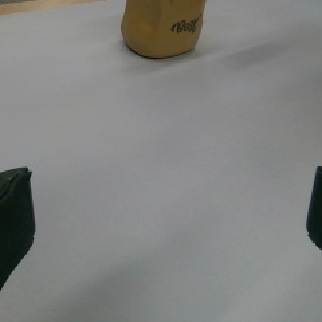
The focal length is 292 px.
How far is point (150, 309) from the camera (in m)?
0.131
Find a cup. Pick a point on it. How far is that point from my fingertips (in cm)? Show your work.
Where the fingertips would meet: pixel (164, 180), depth ~ 11.4 cm
Cup: pixel (160, 30), depth ~ 27.7 cm
Forward = object depth - fingertip depth = 27.7 - 11.4 = 16.3 cm
Right of the fingertips ~ 1.0 cm
Down from the fingertips ~ -13.2 cm
Straight-line distance = sqrt(forward**2 + right**2 + down**2) = sqrt(16.3**2 + 1.0**2 + (-13.2)**2) = 21.0 cm
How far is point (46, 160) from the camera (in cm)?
18.9
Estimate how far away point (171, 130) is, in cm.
22.2
